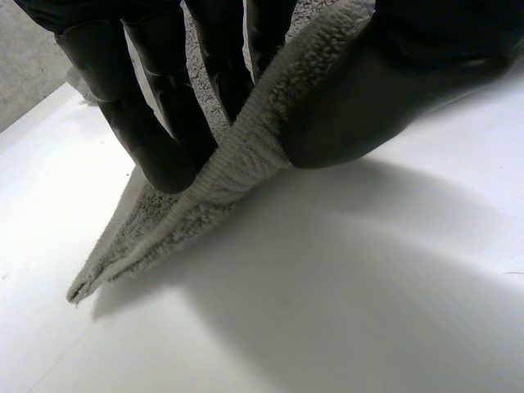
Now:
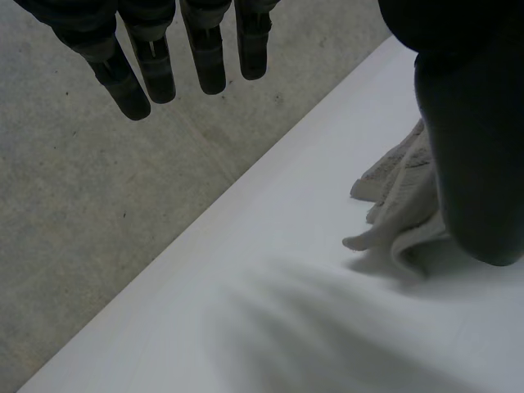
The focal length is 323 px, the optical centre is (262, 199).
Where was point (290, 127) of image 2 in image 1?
out of view
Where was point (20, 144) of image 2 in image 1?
out of view
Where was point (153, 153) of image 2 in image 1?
out of view
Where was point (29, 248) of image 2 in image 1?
out of view
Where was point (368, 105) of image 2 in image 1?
out of view
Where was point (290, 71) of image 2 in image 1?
out of view
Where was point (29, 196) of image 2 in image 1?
out of view
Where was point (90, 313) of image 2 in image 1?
out of view
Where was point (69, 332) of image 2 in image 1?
out of view
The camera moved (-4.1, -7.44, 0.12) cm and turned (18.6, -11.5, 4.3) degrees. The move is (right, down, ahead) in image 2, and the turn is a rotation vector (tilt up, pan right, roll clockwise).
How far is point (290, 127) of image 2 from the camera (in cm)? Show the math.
In image 1: out of view, so can't triangulate
Estimated depth: about 75.8 cm
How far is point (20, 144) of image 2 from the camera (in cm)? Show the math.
In image 1: out of view, so can't triangulate
Estimated depth: about 51.1 cm
